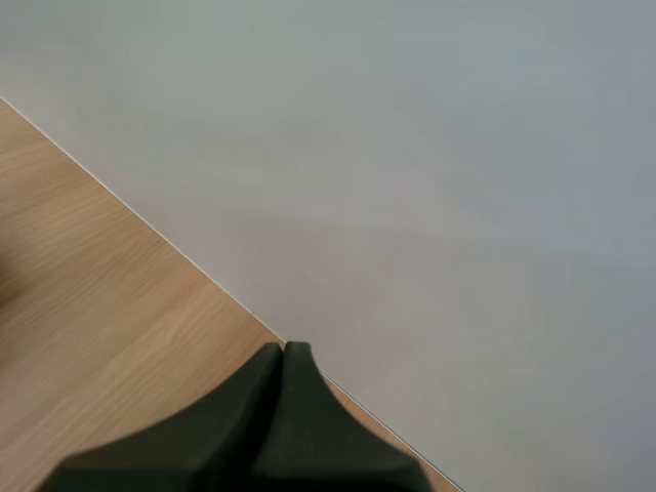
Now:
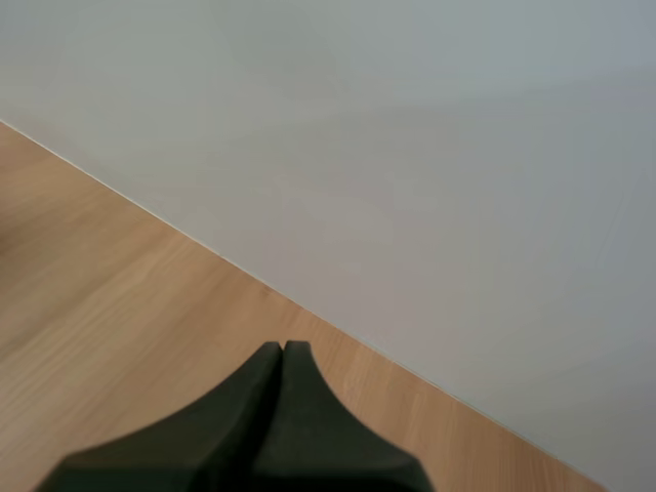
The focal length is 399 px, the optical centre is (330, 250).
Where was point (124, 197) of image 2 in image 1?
[159, 235]
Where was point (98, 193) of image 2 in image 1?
[133, 229]
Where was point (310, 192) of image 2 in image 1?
[355, 290]
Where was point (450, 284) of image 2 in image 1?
[502, 418]
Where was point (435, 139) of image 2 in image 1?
[516, 286]
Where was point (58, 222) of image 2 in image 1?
[88, 267]
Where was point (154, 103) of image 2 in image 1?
[193, 161]
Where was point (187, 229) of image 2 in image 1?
[220, 280]
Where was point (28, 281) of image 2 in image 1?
[50, 340]
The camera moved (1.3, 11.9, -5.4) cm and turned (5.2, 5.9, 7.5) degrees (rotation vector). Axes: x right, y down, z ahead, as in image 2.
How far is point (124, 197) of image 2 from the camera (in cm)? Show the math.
In image 1: (159, 235)
Lens distortion: small
With the camera's turn undone = (159, 235) rotated by (-5.2, -5.9, -7.5) degrees = (109, 298)
Parallax in y = 298 − 197 = 101 px
Pixels from centre = 298 − 250 = 48 px
Depth = (focal length × move down − pixels from centre × move ahead) ÷ parallax = (399 × 11.9 − 48 × (-5.4)) ÷ 101 = (4748.1 − (-259.2)) ÷ 101 = 5007.3 ÷ 101 = 49.6 cm
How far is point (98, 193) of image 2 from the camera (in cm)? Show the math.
In image 1: (133, 229)
Lens distortion: small
With the camera's turn undone = (133, 229) rotated by (-5.2, -5.9, -7.5) degrees = (80, 295)
Parallax in y = 295 − 193 = 102 px
Pixels from centre = 295 − 250 = 45 px
Depth = (focal length × move down − pixels from centre × move ahead) ÷ parallax = (399 × 11.9 − 45 × (-5.4)) ÷ 102 = (4748.1 − (-243)) ÷ 102 = 4991.1 ÷ 102 = 48.9 cm
